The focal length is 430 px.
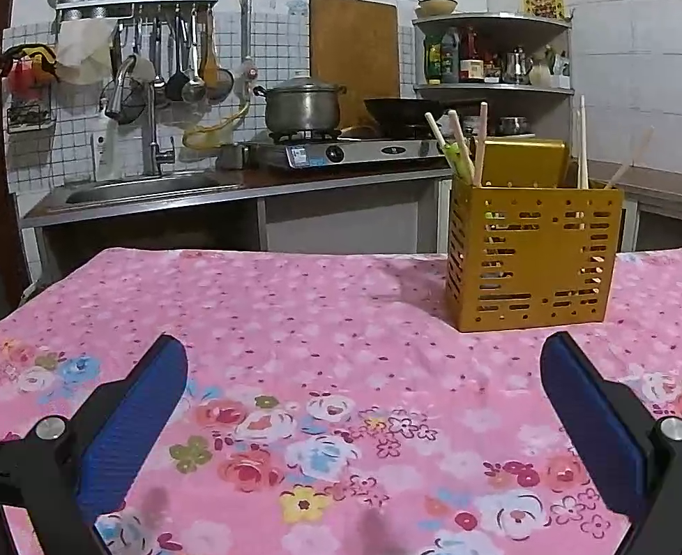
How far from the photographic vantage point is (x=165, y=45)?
1.27 meters

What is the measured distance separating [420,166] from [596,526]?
4.150ft

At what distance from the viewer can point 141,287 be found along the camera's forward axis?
0.46m

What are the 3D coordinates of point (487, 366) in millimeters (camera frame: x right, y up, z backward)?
(111, -71, -316)

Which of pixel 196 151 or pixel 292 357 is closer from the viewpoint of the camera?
pixel 292 357

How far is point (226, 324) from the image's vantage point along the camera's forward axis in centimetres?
38.3

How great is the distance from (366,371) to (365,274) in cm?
19.4

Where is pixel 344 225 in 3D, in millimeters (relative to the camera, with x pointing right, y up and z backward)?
(11, 157, -1290)

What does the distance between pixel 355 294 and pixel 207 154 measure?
124.9cm

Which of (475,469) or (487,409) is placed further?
(487,409)

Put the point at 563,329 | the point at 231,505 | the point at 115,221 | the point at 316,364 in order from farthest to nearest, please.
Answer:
the point at 115,221, the point at 563,329, the point at 316,364, the point at 231,505

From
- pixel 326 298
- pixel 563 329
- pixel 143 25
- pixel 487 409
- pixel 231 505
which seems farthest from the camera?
pixel 143 25

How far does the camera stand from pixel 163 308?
411 millimetres

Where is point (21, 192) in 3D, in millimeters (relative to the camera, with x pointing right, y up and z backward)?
(-1154, 257, -1219)

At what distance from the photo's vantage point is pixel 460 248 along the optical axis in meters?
0.37

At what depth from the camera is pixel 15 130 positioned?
100.4cm

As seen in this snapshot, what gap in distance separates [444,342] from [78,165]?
1.46 meters

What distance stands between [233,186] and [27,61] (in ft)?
3.01

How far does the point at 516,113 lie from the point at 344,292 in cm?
190.1

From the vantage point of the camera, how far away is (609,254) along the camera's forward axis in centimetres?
34.4

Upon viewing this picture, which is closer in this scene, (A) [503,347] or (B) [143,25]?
(A) [503,347]

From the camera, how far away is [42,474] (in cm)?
5.7

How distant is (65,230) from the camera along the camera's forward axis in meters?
0.92
